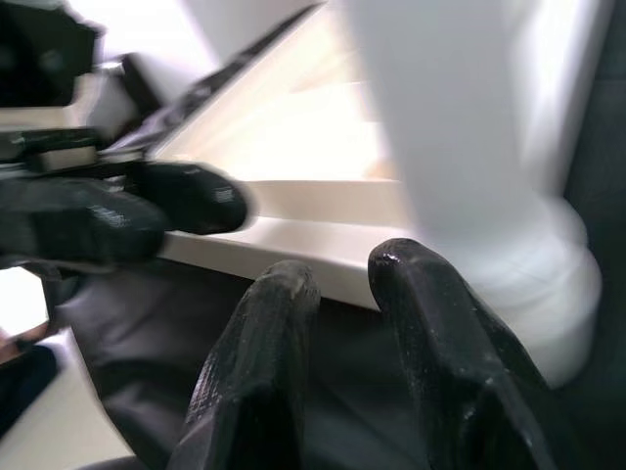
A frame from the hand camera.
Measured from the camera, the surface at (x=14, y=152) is 13.9 cm away.
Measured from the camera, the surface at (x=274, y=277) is 8.3 cm away.
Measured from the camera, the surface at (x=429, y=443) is 6.6 cm away.
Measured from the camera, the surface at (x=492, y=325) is 6.4 cm away.
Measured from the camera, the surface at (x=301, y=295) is 7.8 cm away.
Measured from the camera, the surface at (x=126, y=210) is 10.4 cm away.
